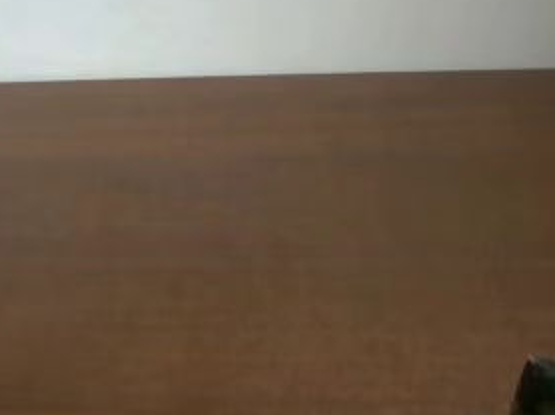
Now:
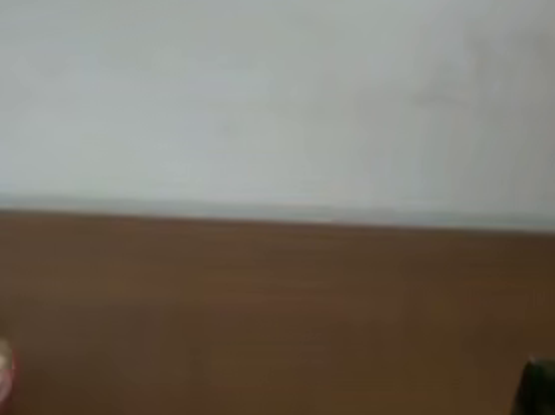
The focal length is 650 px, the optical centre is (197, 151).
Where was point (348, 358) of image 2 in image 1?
[279, 183]
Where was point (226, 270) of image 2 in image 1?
[146, 121]
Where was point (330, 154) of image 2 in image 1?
out of view
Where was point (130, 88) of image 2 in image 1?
out of view
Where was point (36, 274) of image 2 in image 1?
out of view
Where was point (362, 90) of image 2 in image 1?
out of view
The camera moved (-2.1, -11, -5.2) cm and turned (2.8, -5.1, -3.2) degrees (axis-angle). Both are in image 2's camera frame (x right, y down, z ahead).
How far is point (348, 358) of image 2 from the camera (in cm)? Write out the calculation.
Same point in image 1: (279, 183)
Lens distortion: small
With the camera's turn undone = (279, 183) rotated by (-2.8, 5.1, 3.2) degrees = (336, 222)
Disparity in y = 222 - 358 = -136 px
Pixels from centre = 222 - 151 = 71 px
Depth = (focal length * move down - pixels from centre * move ahead) / disparity = (650 * (-11) - 71 * (-5.2)) / (-136) = (-7150 - (-369.2)) / (-136) = -6780.8 / (-136) = 49.9 cm
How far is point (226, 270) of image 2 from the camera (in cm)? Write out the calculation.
Same point in image 1: (146, 121)
Lens distortion: small
With the camera's turn undone = (146, 121) rotated by (-2.8, 5.1, 3.2) degrees = (205, 152)
Disparity in y = 152 - 270 = -118 px
Pixels from centre = 152 - 151 = 1 px
Depth = (focal length * move down - pixels from centre * move ahead) / disparity = (650 * (-11) - 1 * (-5.2)) / (-118) = (-7150 - (-5.2)) / (-118) = -7144.8 / (-118) = 60.5 cm
